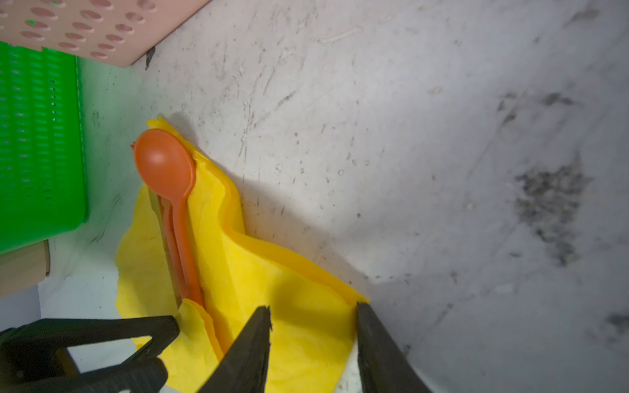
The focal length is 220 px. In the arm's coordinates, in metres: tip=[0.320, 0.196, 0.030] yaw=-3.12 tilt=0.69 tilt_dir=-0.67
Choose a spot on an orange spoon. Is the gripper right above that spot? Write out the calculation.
Orange spoon: pixel (166, 162)
Spot straight below the gripper: (310, 314)
Gap right in the image ≈ -0.107 m
Gap up in the image ≈ 0.065 m
Image right, in the arm's axes = (cos(yaw), sin(yaw)) = (cos(-3.12), sin(-3.12)) = (-1.000, -0.022)
Image up, in the arm's axes = (-sin(yaw), cos(yaw)) = (0.022, -1.000)
Move = gap right × image right + gap up × image up = -0.107 × (-1.000, -0.022) + 0.065 × (0.022, -1.000) = (0.108, -0.063) m
Target = tip + move = (0.320, 0.196) + (0.108, -0.063) = (0.428, 0.133) m
Length of the move = √(0.108² + (-0.063)²) = 0.125 m
Lined up (within 0.02 m)? 0.125 ≥ 0.02, so no
